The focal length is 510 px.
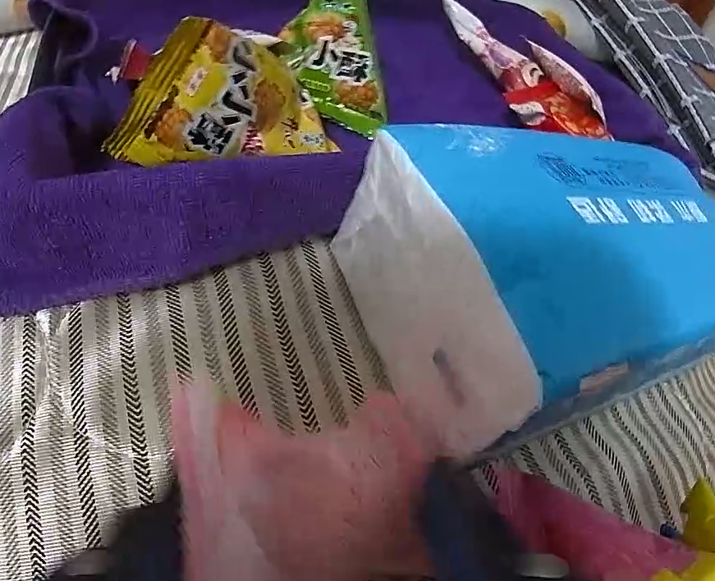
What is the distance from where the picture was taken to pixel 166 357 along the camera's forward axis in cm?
13.7

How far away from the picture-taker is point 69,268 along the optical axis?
12.9 cm

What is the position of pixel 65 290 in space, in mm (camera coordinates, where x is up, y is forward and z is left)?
(1, 133, 87)

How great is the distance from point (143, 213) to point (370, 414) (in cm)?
8.5

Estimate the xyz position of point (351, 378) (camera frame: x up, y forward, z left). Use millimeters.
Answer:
(-26, 148, 2)

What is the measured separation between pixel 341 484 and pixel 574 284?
73 millimetres

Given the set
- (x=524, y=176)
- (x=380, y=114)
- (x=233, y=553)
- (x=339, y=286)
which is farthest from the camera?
(x=380, y=114)

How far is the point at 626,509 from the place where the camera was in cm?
14.0

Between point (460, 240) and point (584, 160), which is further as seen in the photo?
point (584, 160)

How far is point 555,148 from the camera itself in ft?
0.474

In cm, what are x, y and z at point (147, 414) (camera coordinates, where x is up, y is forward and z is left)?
(-3.3, 12.5, 5.7)

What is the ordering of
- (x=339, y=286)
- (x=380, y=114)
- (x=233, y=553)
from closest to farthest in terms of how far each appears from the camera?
(x=233, y=553) < (x=339, y=286) < (x=380, y=114)

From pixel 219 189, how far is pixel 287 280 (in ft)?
0.132

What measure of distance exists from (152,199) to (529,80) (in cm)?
23.2

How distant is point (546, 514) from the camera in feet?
0.388

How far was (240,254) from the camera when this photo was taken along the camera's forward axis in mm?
156

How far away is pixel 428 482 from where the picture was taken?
0.370 feet

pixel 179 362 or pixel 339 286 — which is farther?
pixel 339 286

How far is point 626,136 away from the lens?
0.277m

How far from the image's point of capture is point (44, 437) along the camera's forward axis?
0.368 feet

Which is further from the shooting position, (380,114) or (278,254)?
(380,114)

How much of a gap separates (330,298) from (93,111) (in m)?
0.115

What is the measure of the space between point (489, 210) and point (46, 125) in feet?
0.456
